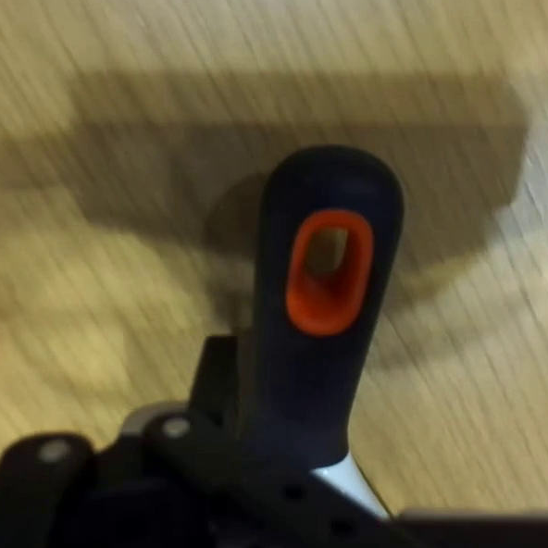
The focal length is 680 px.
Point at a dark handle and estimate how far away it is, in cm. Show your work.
Pixel: (305, 386)
Endpoints: (254, 290), (377, 319)
Apparent span = sqrt((377 - 254)^2 + (319 - 290)^2) = 126 px
Physical span ≈ 3.5 cm
Depth = focal length * physical span / apparent span = 680 * 3.5 / 126 = 18.9 cm
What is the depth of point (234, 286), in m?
0.22
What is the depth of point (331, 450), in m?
0.22
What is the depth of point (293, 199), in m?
0.18
